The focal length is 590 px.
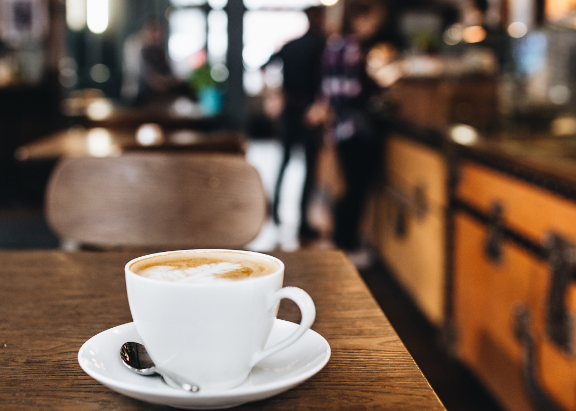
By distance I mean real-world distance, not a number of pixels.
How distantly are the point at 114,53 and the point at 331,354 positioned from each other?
9366 millimetres

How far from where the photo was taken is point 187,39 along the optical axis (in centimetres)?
1022

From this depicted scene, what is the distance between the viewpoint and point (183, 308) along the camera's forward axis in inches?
16.5

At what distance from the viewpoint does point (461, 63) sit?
2.72 meters

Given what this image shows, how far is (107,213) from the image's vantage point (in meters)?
1.20

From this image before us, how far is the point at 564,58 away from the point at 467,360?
1336 millimetres

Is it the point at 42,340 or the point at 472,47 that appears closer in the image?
the point at 42,340

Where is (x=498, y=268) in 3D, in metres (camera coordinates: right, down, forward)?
(0.68, 0.20, 1.92)

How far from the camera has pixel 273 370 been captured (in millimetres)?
464

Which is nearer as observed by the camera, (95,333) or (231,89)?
(95,333)

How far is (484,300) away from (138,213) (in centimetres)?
133

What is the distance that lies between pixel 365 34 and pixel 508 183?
195 centimetres

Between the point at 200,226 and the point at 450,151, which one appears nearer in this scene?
the point at 200,226

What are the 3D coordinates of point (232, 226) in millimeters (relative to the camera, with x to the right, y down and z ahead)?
(-111, 41, 1189)

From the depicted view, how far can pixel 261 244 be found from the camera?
3.92 m

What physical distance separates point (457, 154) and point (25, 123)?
4.21 meters

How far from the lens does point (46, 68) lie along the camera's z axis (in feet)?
17.2

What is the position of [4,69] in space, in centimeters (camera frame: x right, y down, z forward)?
(-261, -125, 544)

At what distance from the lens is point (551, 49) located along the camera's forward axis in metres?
2.54

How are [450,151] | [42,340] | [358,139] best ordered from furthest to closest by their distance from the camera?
1. [358,139]
2. [450,151]
3. [42,340]

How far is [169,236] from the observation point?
3.93ft

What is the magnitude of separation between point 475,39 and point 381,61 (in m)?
4.99

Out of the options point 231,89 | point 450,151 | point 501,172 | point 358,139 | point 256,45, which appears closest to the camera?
point 501,172
